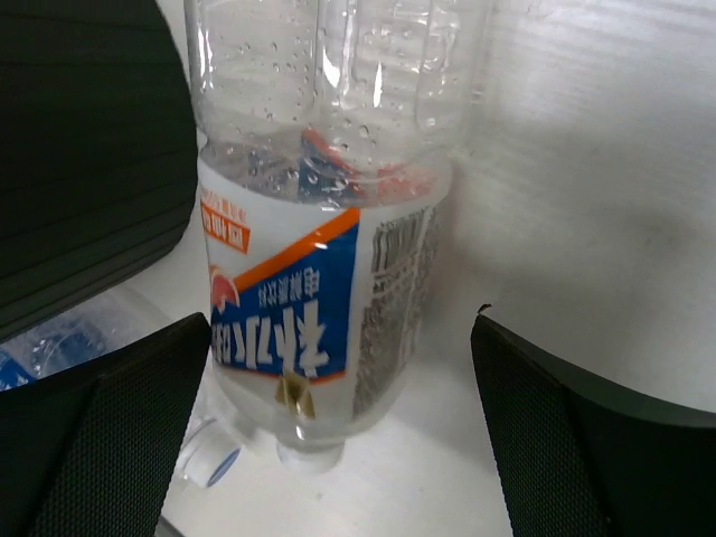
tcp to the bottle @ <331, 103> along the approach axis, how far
6.5 cm.
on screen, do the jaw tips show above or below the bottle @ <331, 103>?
Below.
